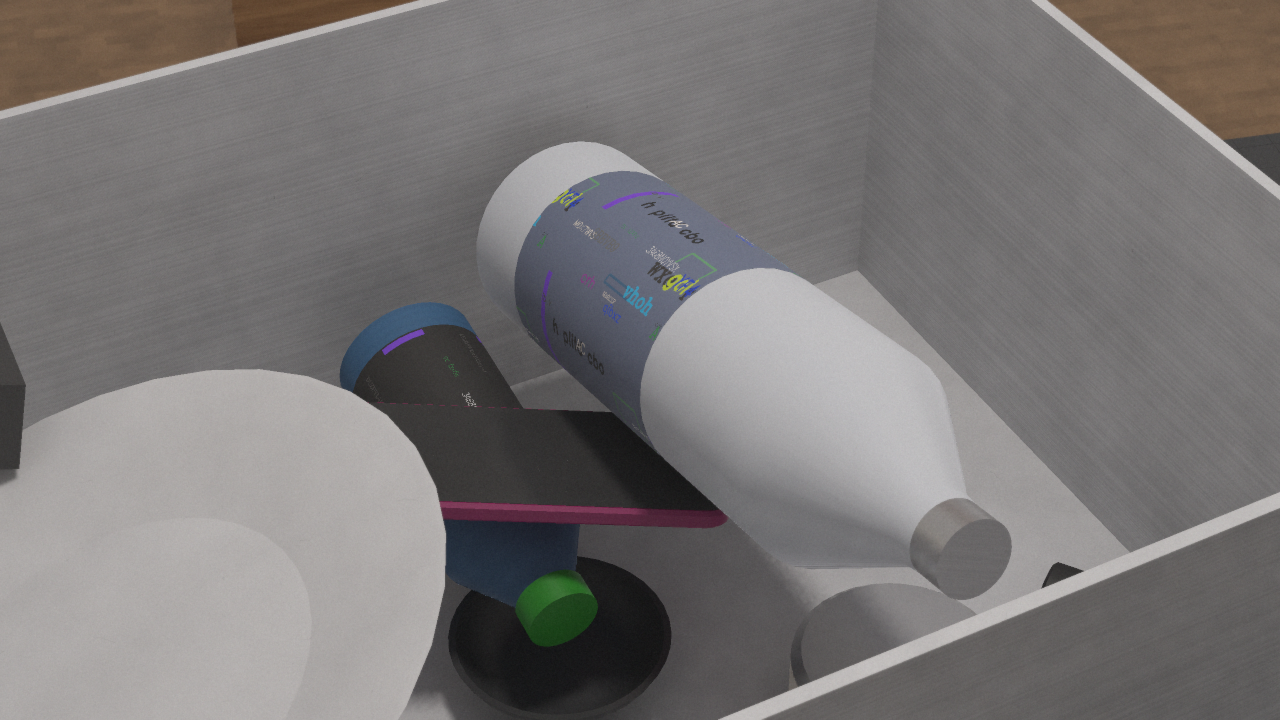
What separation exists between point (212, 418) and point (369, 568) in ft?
0.351

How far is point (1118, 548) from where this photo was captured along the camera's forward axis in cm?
99.6

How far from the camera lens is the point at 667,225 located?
0.896 meters

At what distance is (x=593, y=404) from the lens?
1.070 meters

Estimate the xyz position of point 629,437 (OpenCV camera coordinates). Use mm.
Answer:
(-4, 31, 920)

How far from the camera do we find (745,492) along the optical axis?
0.794 metres

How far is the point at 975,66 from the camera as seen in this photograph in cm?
98.7

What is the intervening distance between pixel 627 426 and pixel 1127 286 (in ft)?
0.699

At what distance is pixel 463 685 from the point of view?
93.6 centimetres

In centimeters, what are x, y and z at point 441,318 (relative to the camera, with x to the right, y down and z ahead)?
(-8.5, -1.8, 97.1)

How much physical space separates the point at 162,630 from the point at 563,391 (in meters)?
0.362

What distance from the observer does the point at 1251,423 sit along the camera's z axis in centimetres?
88.4

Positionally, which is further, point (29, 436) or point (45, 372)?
point (45, 372)

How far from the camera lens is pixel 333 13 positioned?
8.403 feet

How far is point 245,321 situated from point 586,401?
0.573 feet

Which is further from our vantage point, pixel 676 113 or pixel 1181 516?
pixel 676 113

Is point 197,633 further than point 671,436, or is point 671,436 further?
point 671,436

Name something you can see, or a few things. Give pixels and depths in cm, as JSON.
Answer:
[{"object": "phone", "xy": [548, 468], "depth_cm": 89.5}]
